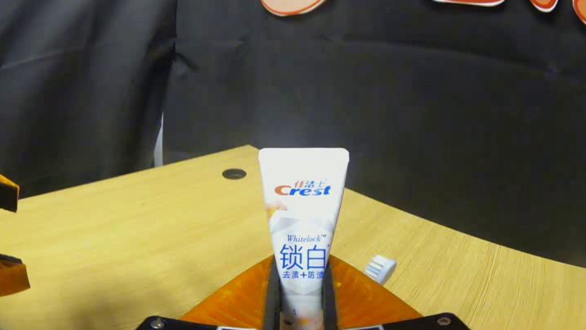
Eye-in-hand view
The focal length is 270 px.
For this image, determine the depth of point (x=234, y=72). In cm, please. about 59.4 centimetres
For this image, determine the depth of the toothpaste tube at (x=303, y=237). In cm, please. about 12.0 centimetres
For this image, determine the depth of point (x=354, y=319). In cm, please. about 8.2 centimetres
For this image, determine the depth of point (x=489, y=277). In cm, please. about 23.7 centimetres
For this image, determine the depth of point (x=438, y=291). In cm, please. about 23.9 centimetres
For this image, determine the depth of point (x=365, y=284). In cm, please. about 11.1 centimetres
